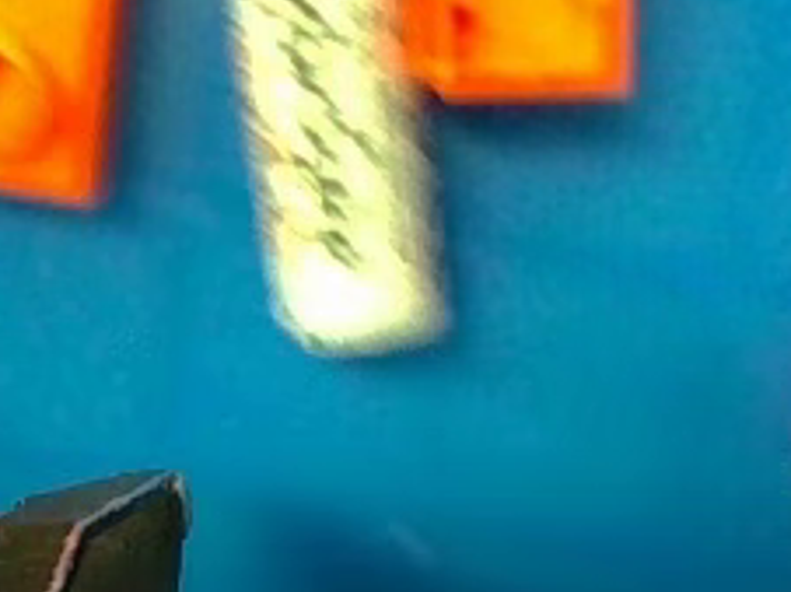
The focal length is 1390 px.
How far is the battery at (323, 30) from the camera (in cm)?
11.0
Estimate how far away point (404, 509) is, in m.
0.13
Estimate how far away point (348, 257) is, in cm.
11.6
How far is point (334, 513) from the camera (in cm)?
13.2
